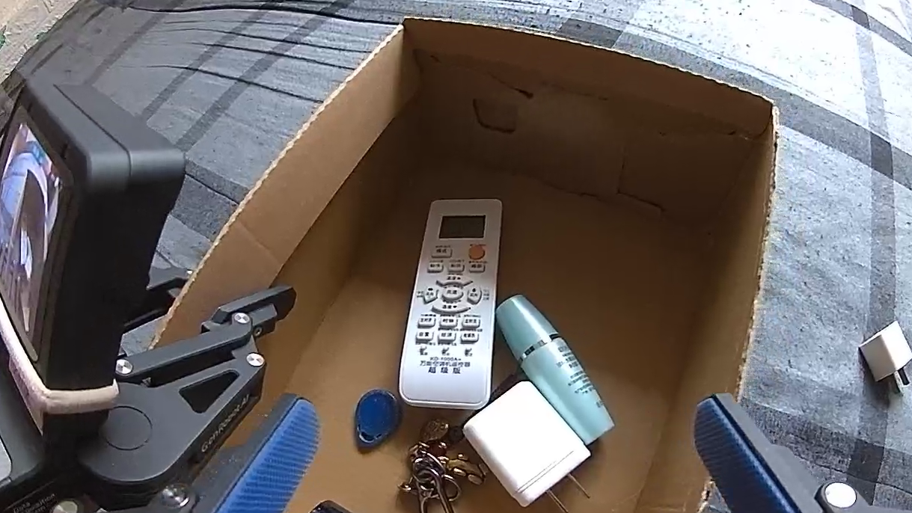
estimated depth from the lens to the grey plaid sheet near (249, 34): 17.9 inches
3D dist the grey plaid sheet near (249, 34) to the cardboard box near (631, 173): 19.4 inches
